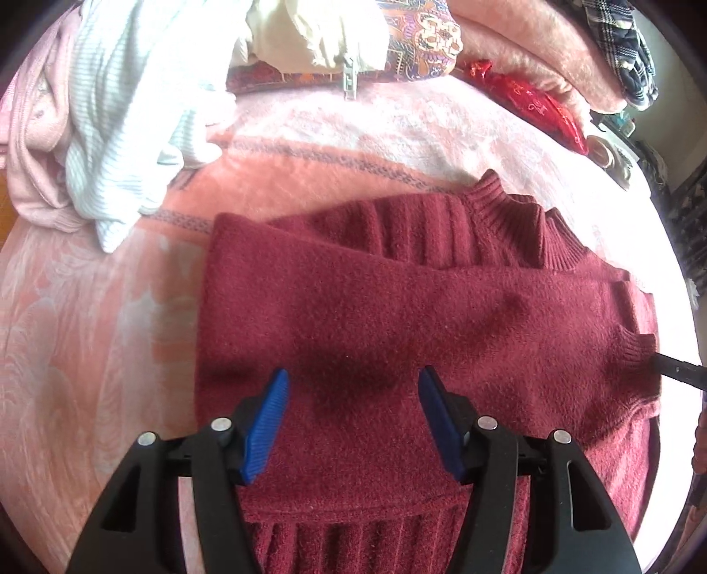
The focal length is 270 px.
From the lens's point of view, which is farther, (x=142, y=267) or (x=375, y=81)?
(x=375, y=81)

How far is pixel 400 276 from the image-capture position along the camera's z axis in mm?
158

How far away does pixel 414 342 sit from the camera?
14.5 cm

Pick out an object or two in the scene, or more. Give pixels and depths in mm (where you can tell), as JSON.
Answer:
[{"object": "collar", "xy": [530, 225], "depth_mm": 191}, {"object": "dark red sweater", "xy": [420, 318], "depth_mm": 151}, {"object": "bed", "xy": [89, 353]}]

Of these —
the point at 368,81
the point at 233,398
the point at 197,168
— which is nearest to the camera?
the point at 233,398

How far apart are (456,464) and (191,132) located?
28.1 centimetres

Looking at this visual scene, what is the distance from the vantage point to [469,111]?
0.316 m

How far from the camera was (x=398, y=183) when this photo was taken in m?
0.217

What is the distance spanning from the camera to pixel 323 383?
13.4 cm

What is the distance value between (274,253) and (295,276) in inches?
0.75

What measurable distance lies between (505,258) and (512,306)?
1.69 inches

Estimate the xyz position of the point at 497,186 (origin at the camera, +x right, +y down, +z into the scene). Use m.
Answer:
(0.133, -0.103, 0.210)

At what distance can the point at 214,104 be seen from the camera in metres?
0.213

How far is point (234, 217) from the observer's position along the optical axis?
0.151m

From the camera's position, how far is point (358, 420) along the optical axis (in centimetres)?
12.9

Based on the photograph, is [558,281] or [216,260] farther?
[558,281]

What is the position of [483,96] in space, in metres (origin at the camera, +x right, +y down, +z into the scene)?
(0.241, -0.373, 0.359)

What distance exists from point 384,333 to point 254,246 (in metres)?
0.087
